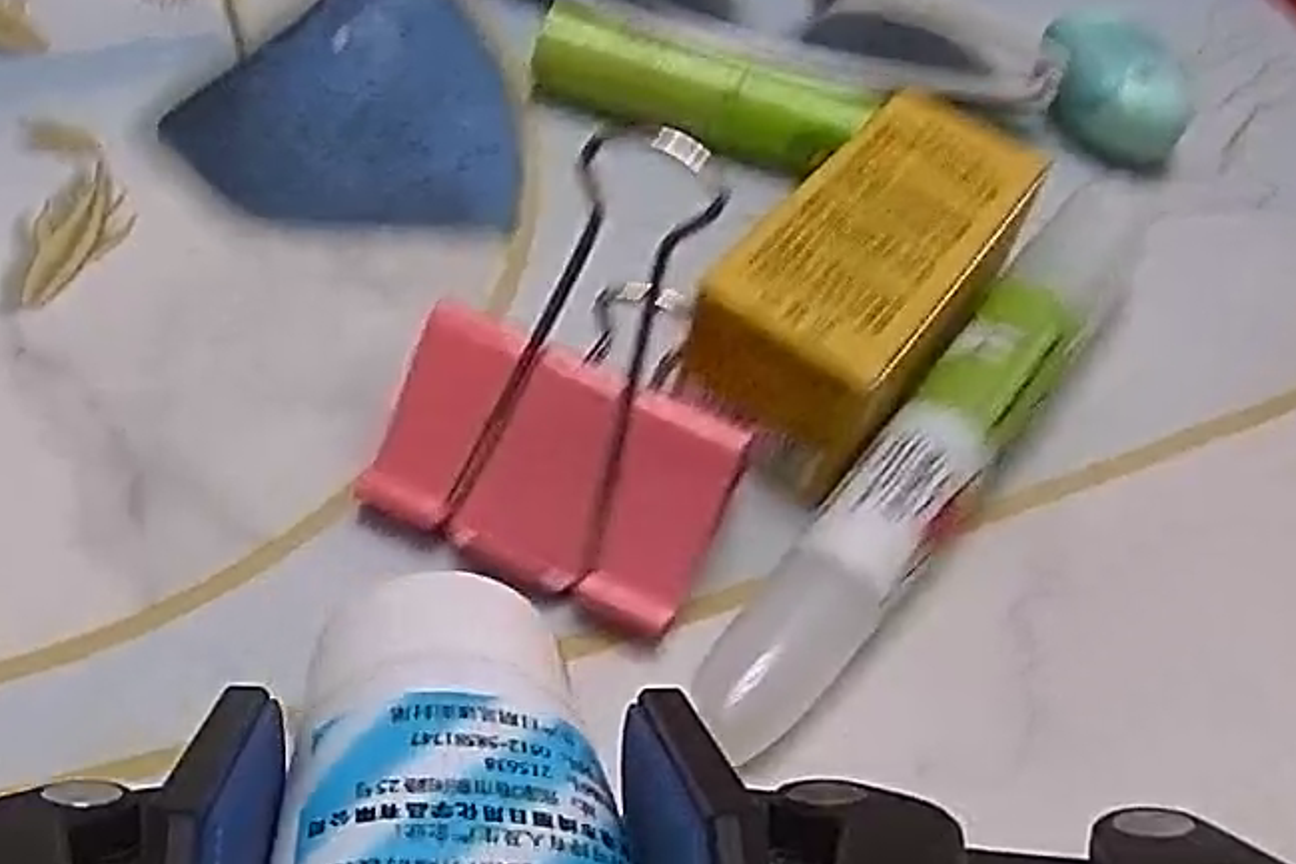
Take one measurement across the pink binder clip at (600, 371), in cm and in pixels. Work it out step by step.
Actual size ~ 4.8 cm
Edges: (448, 302), (750, 439)
Size in the image = sqrt((750 - 448)**2 + (439 - 302)**2) = 332 px
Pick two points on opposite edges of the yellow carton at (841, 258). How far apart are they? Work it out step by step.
Actual size ~ 3.4 cm
Edges: (778, 205), (943, 345)
Size in the image = sqrt((943 - 778)**2 + (345 - 205)**2) = 216 px
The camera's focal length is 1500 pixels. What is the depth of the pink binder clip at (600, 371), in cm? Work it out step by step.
Distance = focal length * actual size / size in the image = 1500 * 4.8 / 332 = 21.7 cm
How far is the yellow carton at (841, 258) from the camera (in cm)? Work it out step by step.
Distance = focal length * actual size / size in the image = 1500 * 3.4 / 216 = 23.6 cm
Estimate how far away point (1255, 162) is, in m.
0.309
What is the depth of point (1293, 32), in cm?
34.9
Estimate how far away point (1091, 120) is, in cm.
29.5
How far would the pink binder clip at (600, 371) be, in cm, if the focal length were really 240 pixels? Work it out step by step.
Distance = focal length * actual size / size in the image = 240 * 4.8 / 332 = 3.5 cm
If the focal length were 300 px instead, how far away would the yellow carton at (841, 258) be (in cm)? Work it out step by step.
Distance = focal length * actual size / size in the image = 300 * 3.4 / 216 = 4.7 cm
